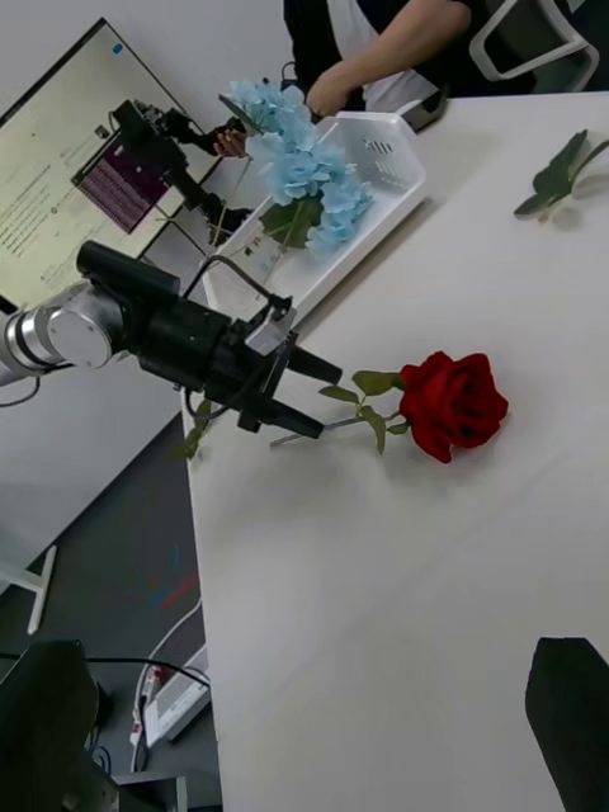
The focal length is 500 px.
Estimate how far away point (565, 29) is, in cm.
120.6
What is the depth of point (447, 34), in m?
1.06
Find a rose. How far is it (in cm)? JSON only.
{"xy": [440, 401], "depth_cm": 39.7}
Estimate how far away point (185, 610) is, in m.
1.84
